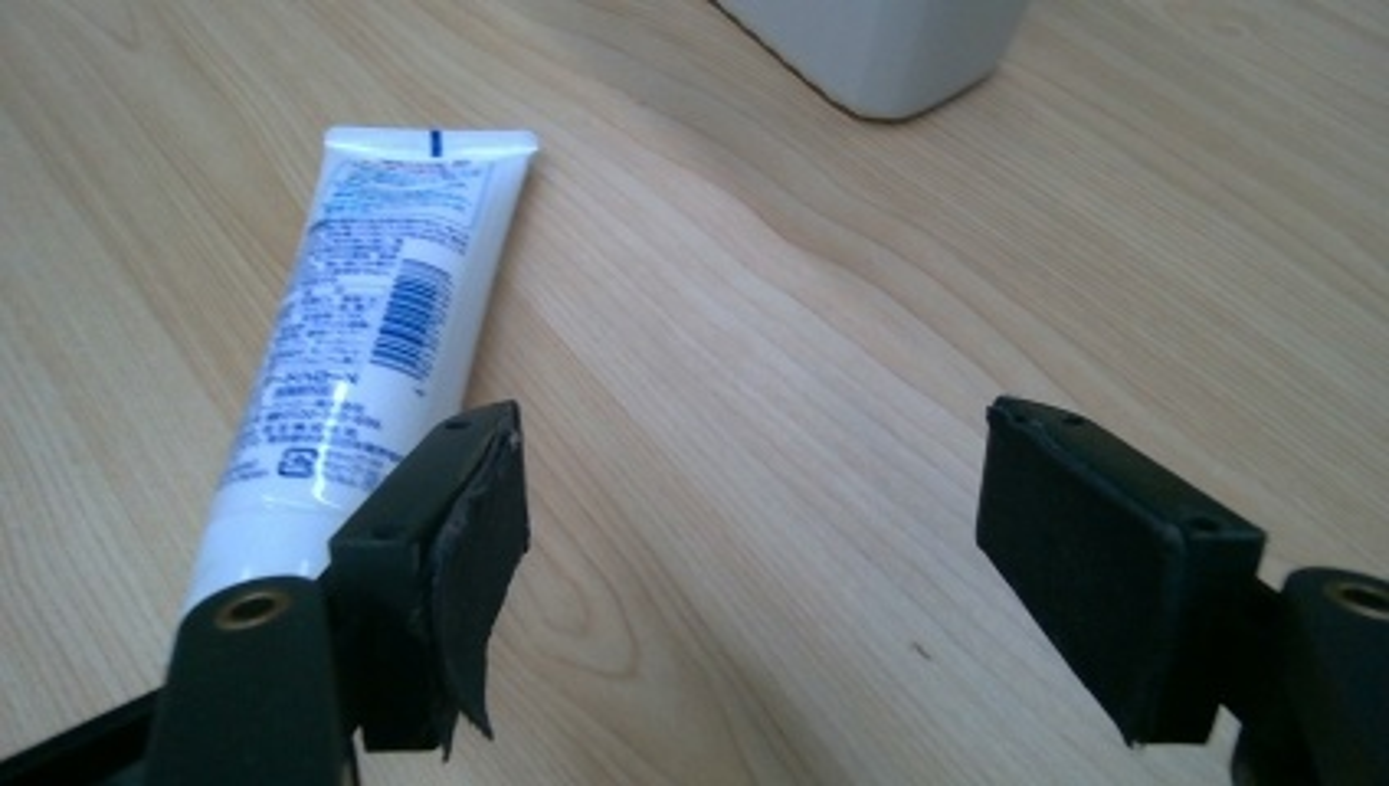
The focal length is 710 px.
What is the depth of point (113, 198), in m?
0.207
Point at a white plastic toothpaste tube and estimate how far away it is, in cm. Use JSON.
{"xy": [368, 355], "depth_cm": 15.2}
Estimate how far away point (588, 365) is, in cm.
18.4
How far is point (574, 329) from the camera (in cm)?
18.9
